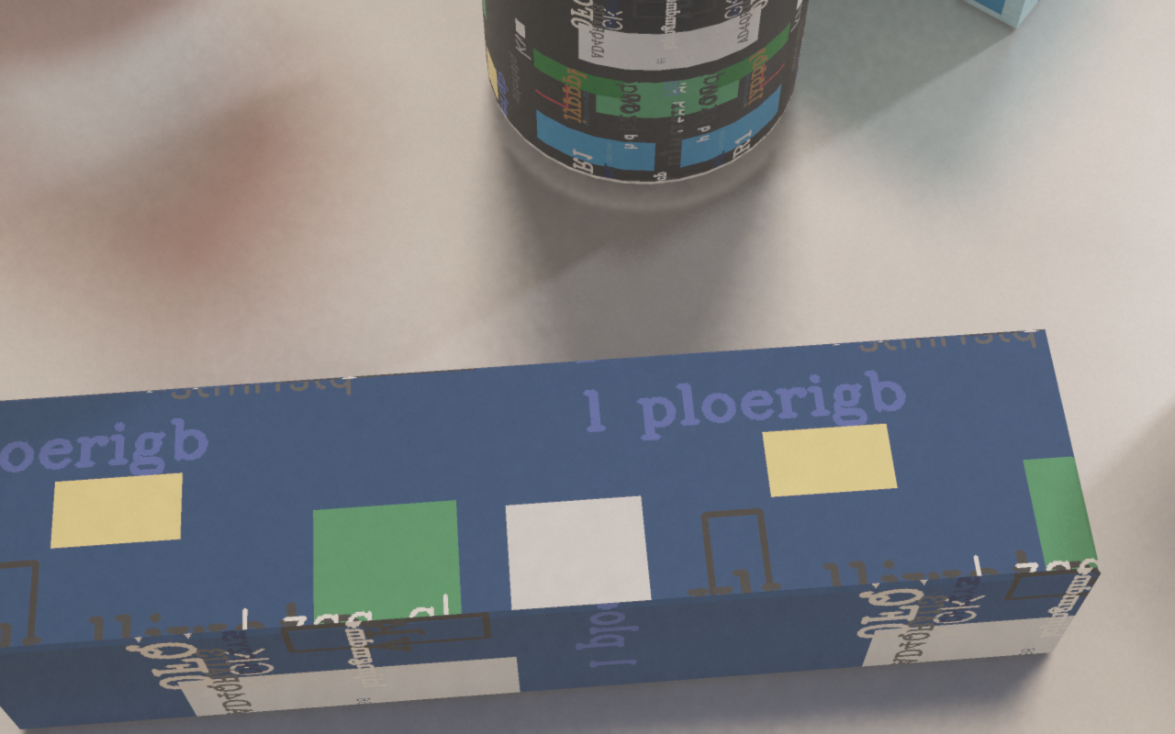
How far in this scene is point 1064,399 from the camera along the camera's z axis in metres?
0.36

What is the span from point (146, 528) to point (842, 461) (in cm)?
11.5

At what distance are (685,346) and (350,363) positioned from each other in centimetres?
6.6

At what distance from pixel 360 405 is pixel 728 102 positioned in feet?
0.33

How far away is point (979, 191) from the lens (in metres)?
0.38

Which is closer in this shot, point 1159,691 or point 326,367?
point 1159,691

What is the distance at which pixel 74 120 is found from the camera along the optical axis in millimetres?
390

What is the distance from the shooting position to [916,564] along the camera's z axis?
0.30 meters

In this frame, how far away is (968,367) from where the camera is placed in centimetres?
31.7

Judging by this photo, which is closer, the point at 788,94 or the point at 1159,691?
the point at 1159,691

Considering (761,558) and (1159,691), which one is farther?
(1159,691)

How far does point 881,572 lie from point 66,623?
0.13 meters

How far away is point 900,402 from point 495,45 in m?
0.11

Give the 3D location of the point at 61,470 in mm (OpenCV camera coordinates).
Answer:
(-88, 17, 308)

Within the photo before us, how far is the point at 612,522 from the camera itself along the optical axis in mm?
303

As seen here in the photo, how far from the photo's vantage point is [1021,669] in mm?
331

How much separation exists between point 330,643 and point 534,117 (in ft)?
0.40

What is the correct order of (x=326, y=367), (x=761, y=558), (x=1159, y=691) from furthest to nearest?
(x=326, y=367) > (x=1159, y=691) > (x=761, y=558)

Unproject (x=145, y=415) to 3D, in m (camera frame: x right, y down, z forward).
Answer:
(-0.075, 0.008, 0.313)

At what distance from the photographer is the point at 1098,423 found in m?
0.35

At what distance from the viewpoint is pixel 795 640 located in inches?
12.44

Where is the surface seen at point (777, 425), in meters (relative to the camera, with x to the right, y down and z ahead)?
(0.032, 0.010, 0.312)

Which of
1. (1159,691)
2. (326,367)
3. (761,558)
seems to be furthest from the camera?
(326,367)
